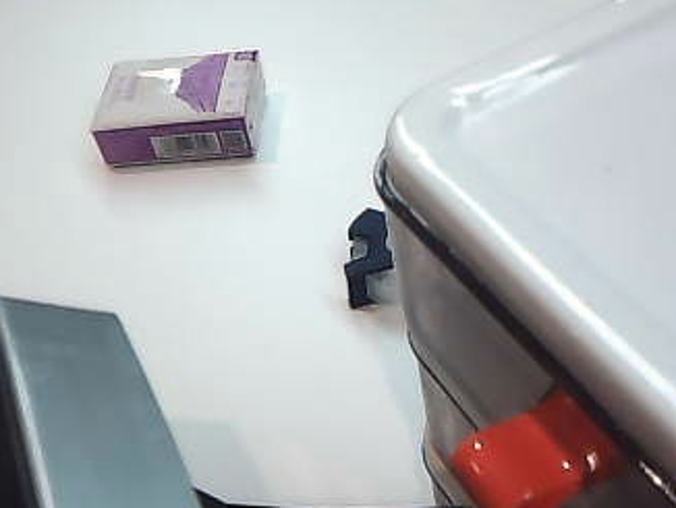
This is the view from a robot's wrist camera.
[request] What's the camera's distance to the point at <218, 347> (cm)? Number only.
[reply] 36.5
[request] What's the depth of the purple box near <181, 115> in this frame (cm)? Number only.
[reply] 43.3
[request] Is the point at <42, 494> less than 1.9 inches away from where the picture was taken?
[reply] No.
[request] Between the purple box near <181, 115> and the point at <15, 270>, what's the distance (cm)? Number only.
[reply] 10.4
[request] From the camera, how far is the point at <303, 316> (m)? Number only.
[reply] 0.371
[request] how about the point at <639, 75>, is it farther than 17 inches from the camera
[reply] No.
